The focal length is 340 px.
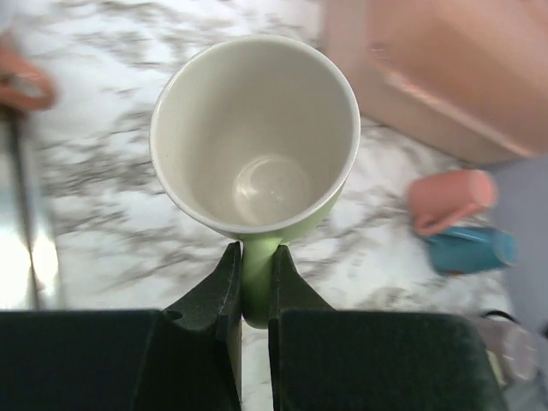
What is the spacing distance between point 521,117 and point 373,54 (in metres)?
0.26

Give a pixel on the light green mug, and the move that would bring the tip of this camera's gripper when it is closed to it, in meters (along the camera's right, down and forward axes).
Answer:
[254,137], offset (-0.004, -0.055, 0.019)

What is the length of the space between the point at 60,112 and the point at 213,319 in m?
0.33

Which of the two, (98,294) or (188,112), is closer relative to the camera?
(188,112)

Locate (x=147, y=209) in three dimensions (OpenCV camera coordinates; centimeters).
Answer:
(-13.0, 0.0, 33.7)

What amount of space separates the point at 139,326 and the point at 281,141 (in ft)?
0.48

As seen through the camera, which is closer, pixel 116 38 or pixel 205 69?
pixel 205 69

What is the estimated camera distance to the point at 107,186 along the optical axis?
321 millimetres

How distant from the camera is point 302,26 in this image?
497mm

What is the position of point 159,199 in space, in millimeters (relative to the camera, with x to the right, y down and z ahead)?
(-120, -11, 345)

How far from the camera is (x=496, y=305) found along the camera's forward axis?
0.64 meters

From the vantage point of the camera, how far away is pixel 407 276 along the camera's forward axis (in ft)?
1.71

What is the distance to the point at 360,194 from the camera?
0.50m

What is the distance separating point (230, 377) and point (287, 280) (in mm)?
36

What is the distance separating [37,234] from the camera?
0.28 m

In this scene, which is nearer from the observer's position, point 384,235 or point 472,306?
point 384,235

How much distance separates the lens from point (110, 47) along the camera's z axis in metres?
0.34

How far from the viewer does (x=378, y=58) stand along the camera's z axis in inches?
15.32
